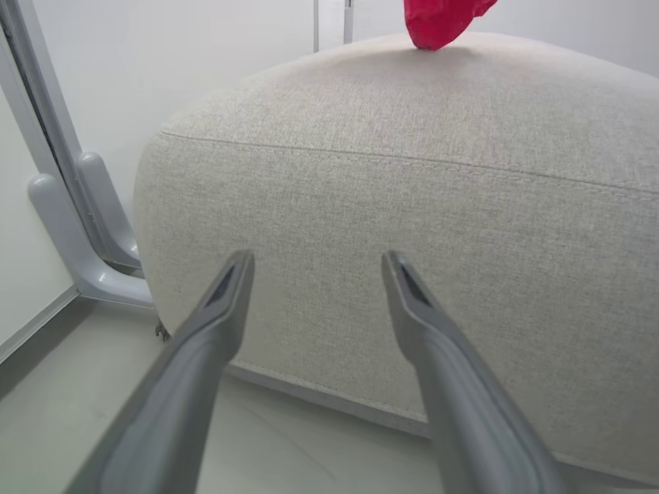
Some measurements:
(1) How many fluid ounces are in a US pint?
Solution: 16 fluid ounces
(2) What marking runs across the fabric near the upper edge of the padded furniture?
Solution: A stitched seam
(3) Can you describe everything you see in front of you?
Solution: My two grey gripper fingers are pointing toward a large, padded piece of furniture covered in light grey fabric, with something red at the top of the view. Behind it are pale panels, with grey curved bars on the left, and the floor is a smooth pale grey.
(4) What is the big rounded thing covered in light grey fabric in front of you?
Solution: It looks like a padded seat or ottoman.
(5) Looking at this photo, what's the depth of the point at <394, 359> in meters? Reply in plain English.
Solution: Around 0.253 metres.
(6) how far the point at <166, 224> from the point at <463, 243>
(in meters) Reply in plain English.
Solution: Somewhere around 0.223 metres.
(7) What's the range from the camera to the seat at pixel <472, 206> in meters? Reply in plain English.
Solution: Somewhere near 0.193 metres.
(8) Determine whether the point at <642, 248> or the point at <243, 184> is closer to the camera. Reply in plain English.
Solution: The point at <642, 248> is the nearer one.
